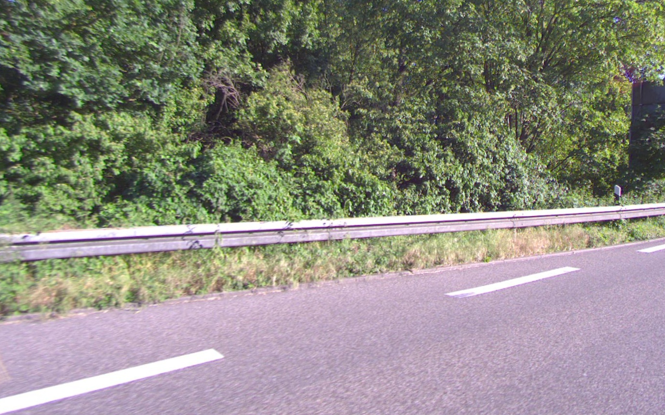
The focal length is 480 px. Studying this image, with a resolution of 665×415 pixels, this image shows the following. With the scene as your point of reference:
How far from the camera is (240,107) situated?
10365 millimetres

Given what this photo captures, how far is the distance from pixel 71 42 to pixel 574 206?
10174mm

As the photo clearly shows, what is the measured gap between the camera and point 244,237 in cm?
659

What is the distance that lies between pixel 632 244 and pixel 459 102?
5731 millimetres

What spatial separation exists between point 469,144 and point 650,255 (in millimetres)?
4613

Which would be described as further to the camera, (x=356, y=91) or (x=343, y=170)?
(x=356, y=91)

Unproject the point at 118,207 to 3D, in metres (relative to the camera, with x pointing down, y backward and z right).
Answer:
(-0.02, -8.11, -3.45)

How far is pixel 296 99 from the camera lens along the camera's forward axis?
11.7 metres

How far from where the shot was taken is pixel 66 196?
8324mm

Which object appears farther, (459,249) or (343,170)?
(343,170)

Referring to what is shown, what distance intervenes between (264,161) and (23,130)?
4.16 m

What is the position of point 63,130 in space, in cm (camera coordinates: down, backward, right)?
(-128, -855, -459)

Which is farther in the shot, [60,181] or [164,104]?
[164,104]

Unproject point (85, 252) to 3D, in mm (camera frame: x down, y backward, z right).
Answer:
(492, -5898, -2865)

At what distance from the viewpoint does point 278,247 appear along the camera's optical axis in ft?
24.5

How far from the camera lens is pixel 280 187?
29.1 feet

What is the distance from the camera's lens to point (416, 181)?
10.9 meters

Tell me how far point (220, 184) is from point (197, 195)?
1.36 feet

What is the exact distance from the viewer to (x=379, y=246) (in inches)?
309

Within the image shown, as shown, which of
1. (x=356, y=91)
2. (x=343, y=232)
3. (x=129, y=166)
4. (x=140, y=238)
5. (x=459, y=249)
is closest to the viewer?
(x=140, y=238)

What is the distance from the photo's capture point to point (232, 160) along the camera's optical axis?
8.79 m

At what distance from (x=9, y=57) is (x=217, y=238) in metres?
8.81

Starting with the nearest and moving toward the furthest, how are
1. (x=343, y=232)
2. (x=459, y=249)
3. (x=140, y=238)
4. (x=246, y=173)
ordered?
(x=140, y=238), (x=343, y=232), (x=459, y=249), (x=246, y=173)
